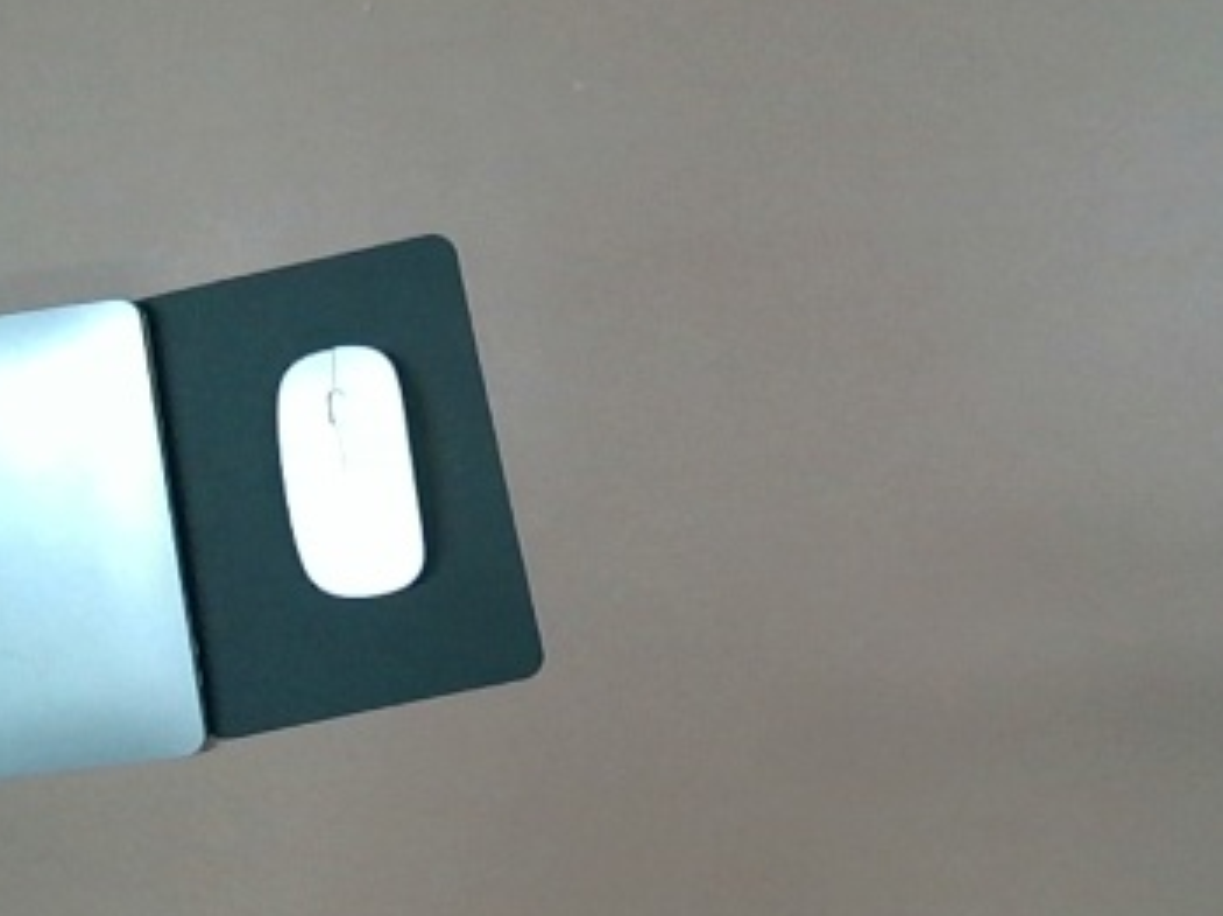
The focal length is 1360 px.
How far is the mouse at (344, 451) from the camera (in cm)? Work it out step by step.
Physical size ≈ 11.3 cm
Edge pixels: (328, 351), (369, 596)
Size in pixels = √((369 - 328)² + (596 - 351)²) = 248 px
Depth = focal length · physical size / size in pixels = 1360 · 11.3 / 248 = 62.0 cm
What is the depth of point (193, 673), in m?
0.625
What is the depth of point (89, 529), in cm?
62.0
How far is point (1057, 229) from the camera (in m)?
0.614
